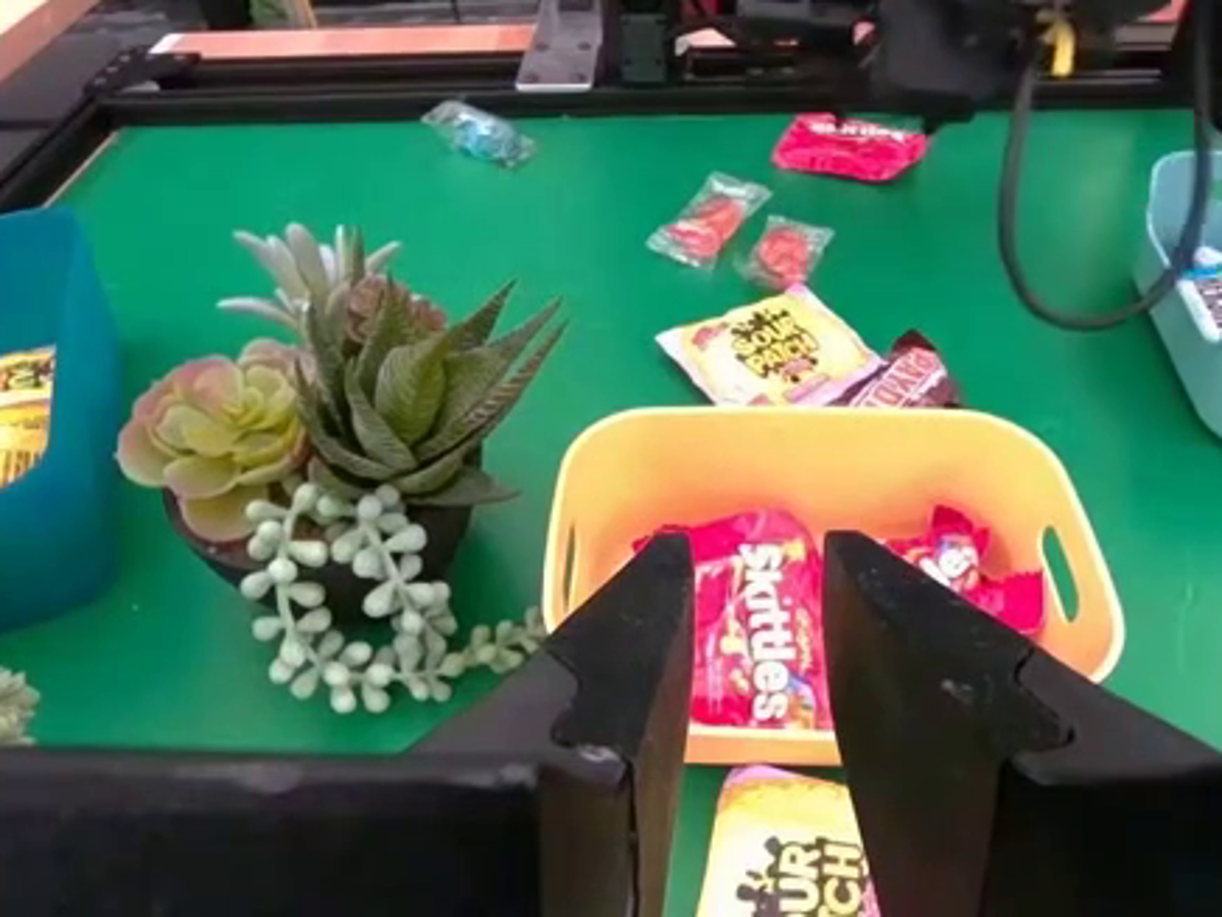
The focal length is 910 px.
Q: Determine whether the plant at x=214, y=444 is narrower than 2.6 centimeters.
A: No
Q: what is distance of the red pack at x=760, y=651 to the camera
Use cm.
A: About 27.5 centimeters.
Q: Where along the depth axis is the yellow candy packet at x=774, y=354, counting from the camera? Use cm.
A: Its depth is about 39.9 centimeters.
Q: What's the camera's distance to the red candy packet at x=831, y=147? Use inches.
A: The camera is 21.4 inches from the red candy packet at x=831, y=147.
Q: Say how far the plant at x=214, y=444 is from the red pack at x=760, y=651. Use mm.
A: Approximately 175 millimeters.
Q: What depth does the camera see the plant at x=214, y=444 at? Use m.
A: It's roughly 0.270 meters from the lens.
